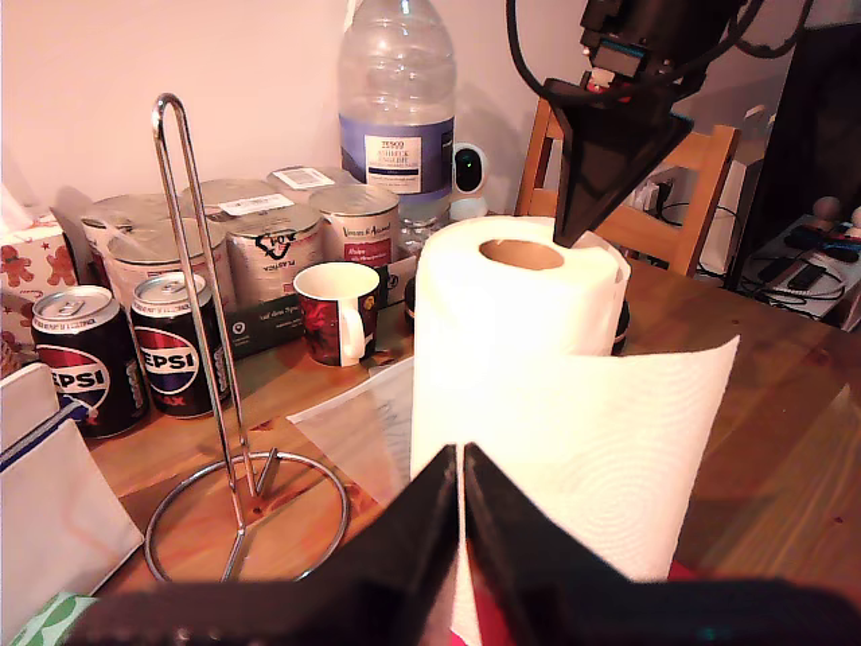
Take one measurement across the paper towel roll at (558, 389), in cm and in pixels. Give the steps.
Real size: about 13.8 cm
Edges: (415, 345), (707, 435)
Apparent size = sqrt((707 - 415)^2 + (435 - 345)^2) = 306 px
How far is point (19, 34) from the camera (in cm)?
56.4
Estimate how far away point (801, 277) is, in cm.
155.3
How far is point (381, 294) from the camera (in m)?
0.696
